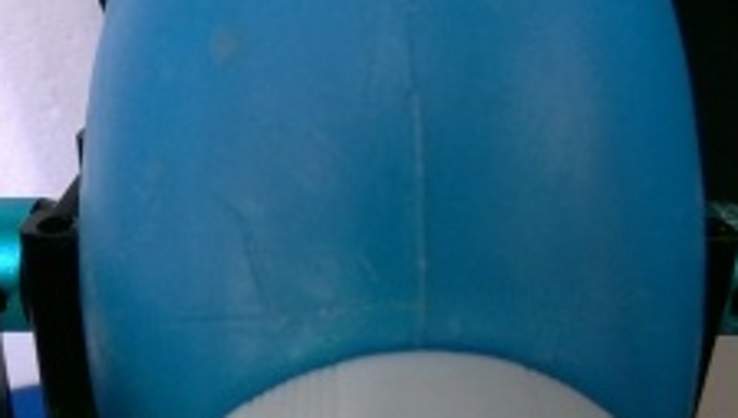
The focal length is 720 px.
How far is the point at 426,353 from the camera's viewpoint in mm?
64

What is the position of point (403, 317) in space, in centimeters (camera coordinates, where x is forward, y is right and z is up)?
(6.6, 0.3, -1.0)

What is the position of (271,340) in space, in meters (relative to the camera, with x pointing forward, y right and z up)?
(0.065, -0.009, -0.012)

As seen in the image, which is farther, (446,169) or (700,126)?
(700,126)

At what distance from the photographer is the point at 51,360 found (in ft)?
0.281

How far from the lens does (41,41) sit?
0.229 metres

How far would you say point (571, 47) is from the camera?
7.0 cm

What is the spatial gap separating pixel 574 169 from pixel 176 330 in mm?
40

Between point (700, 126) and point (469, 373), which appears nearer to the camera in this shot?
point (469, 373)

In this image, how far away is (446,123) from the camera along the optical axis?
2.61 inches

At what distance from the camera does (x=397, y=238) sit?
66 millimetres

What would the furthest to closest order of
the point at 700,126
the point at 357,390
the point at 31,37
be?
the point at 700,126
the point at 31,37
the point at 357,390

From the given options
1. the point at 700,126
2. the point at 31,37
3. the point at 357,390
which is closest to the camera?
the point at 357,390

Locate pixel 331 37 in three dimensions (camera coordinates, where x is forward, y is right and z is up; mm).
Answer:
(66, -4, 16)

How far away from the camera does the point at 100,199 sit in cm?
7.2

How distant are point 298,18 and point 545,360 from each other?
39 mm

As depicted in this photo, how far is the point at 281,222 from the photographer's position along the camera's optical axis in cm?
6.5

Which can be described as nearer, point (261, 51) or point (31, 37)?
point (261, 51)

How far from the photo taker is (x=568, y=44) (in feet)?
0.228

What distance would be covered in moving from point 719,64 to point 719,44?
0.010 m

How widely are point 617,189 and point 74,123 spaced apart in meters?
0.217

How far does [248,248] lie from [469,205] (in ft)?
0.067
